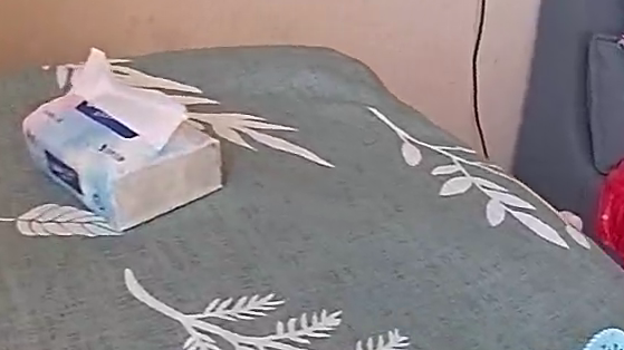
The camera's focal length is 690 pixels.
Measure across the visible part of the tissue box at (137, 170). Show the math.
True size ≈ 14.6 cm
Endpoints: (29, 149), (219, 187)
Size in pixels = √((219 − 29)² + (187 − 149)²) = 194 px
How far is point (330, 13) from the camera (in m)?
1.391
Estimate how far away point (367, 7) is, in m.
1.415
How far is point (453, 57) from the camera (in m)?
1.577
